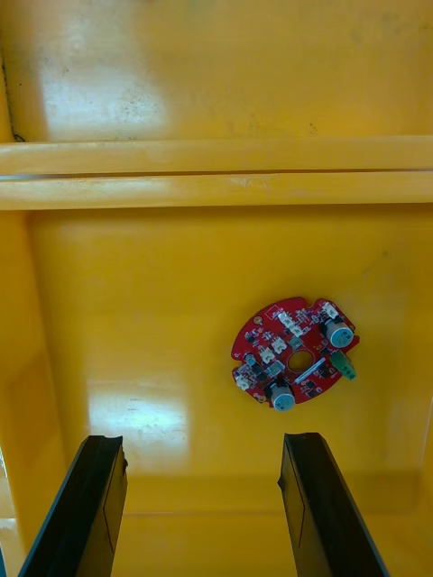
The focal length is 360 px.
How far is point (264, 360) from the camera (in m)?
0.248
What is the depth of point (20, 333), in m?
0.237
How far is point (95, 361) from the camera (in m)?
0.270
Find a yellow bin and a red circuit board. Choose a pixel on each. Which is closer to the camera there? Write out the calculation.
Yellow bin: at (143, 191), depth ≈ 17.5 cm
Red circuit board: at (266, 331), depth ≈ 24.7 cm
Comparison: 17.5 < 24.7
Closer to the camera: yellow bin
